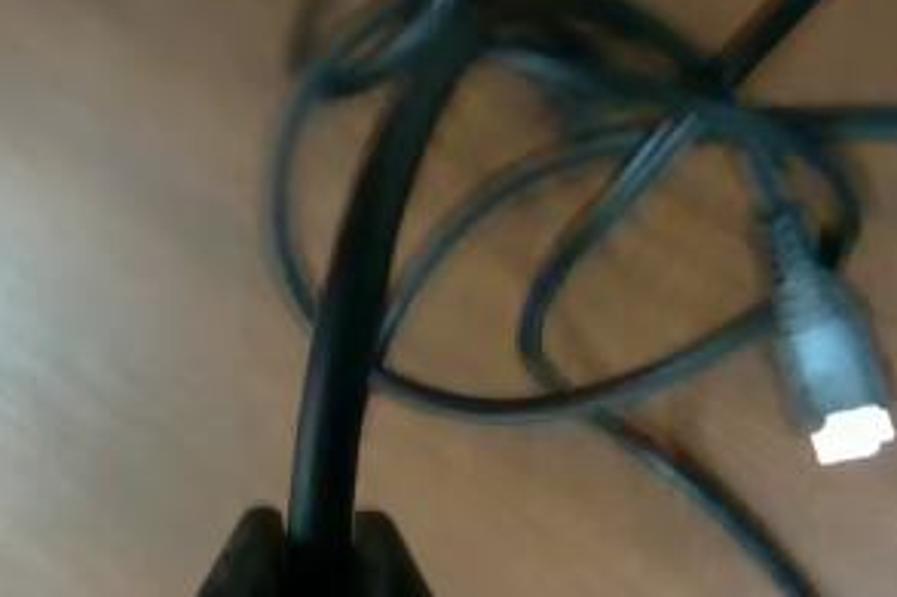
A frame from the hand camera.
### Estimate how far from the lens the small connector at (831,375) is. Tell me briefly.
That's 229 mm.

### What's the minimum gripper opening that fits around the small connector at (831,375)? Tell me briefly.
About 20 mm across.

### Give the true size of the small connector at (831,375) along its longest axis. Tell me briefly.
It's about 60 mm long.

